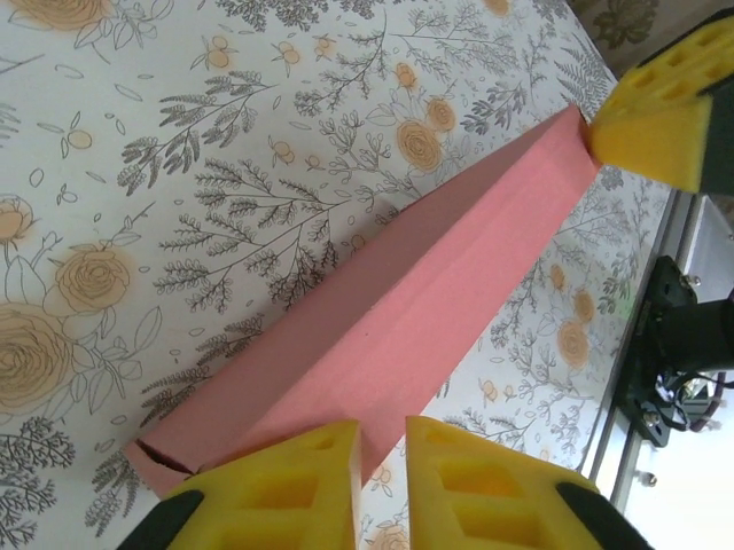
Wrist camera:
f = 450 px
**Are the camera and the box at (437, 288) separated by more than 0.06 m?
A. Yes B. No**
A.

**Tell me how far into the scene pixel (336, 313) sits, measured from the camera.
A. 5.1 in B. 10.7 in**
A.

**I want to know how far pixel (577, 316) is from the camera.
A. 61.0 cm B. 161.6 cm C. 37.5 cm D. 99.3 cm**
C.

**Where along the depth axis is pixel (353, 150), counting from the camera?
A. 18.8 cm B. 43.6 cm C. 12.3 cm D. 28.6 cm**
D.

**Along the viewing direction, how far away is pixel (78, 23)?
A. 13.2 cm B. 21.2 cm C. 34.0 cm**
B.

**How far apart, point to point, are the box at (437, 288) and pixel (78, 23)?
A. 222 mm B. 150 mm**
A.

